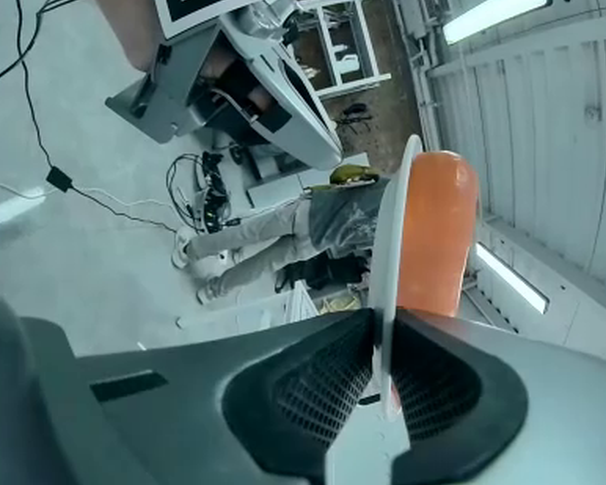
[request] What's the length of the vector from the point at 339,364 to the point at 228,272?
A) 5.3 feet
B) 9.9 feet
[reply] A)
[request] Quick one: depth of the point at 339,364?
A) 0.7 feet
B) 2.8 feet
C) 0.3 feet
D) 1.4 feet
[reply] C)
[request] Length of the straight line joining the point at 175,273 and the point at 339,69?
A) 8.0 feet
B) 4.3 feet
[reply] A)
